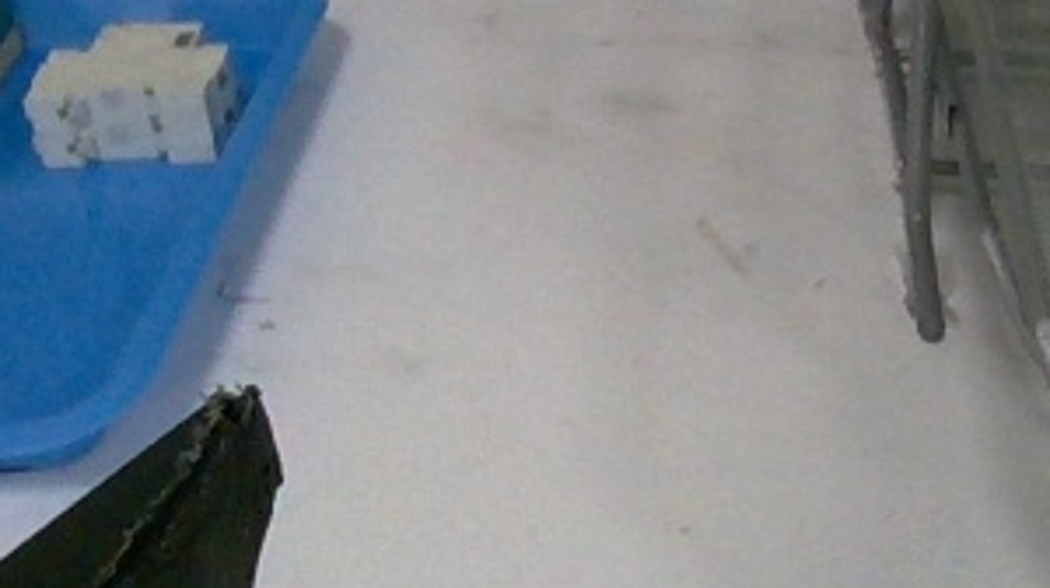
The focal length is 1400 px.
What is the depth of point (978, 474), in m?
0.453
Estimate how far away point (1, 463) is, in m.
0.432
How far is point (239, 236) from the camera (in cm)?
55.4
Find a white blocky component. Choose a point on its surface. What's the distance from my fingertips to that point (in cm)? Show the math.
Where the fingertips would meet: at (814, 408), depth ≈ 10.2 cm
White blocky component: at (152, 92), depth ≈ 59.1 cm
Forward = object depth - fingertip depth = 59.1 - 10.2 = 48.9 cm
Right of the fingertips ≈ -23.8 cm
Down from the fingertips ≈ -3.1 cm
Straight-line distance = √(forward² + right² + down²) = √(48.9² + (-23.8)² + (-3.1)²) = 54.5 cm
